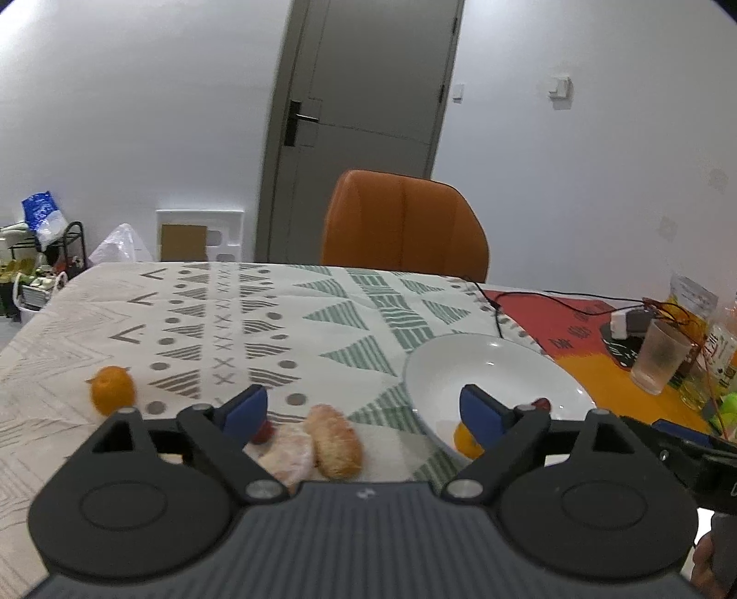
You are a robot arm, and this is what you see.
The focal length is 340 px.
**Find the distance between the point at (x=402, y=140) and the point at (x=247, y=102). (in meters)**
About 0.820 meters.

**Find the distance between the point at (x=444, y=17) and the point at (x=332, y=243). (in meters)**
About 1.659 meters.

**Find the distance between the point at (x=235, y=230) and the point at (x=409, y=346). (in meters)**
About 1.462 meters.

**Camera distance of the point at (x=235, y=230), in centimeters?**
The camera is 160.6 centimeters from the point at (x=235, y=230).

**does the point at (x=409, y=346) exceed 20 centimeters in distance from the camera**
Yes

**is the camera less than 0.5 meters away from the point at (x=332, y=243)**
No

